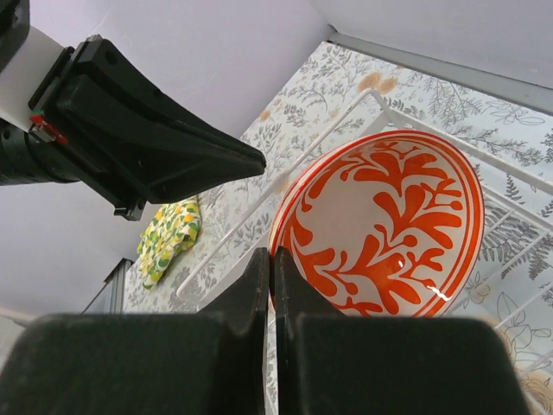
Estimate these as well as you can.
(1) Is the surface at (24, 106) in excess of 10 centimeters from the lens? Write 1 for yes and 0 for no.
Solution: 1
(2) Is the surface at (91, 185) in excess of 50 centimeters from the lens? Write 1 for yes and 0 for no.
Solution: 0
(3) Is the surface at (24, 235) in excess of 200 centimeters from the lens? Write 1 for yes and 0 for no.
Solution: 0
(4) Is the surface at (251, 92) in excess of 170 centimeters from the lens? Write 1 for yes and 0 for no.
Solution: 0
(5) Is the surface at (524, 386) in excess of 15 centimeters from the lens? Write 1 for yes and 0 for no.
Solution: 1
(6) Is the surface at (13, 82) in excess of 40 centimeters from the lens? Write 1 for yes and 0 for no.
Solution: 0
